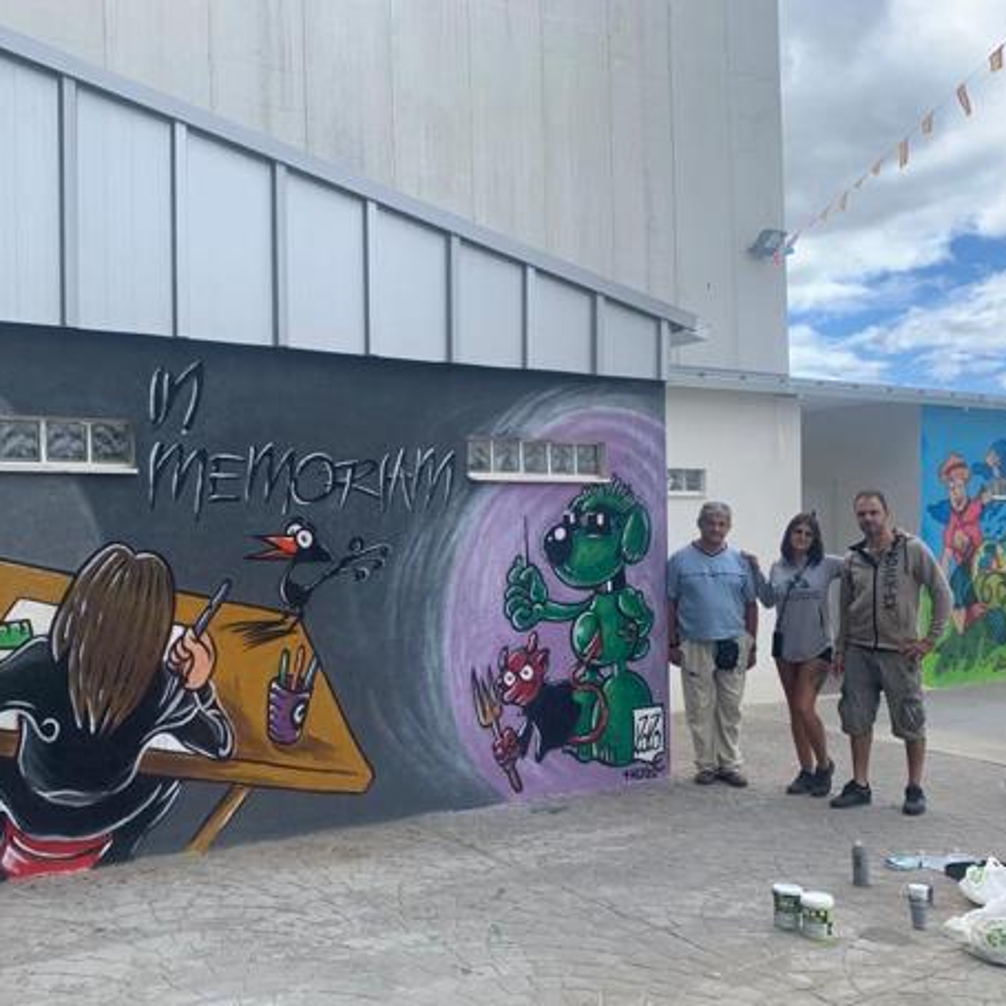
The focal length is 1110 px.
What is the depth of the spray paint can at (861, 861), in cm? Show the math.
Edge pixels: (860, 841), (860, 887)
True size ~ 22.1 cm
Apparent size = 887 - 841 = 46 px
Depth = focal length * true size / apparent size = 1110 * 22.1 / 46 = 533.3 cm
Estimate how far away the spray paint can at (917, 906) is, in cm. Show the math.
Edge pixels: (918, 882), (918, 930)
True size ~ 21.0 cm
Apparent size = 930 - 882 = 48 px
Depth = focal length * true size / apparent size = 1110 * 21.0 / 48 = 485.6 cm
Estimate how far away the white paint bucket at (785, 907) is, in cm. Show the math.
Edge pixels: (787, 883), (784, 930)
True size ~ 20.6 cm
Apparent size = sqrt((787 - 784)**2 + (930 - 883)**2) = 47 px
Depth = focal length * true size / apparent size = 1110 * 20.6 / 47 = 486.5 cm
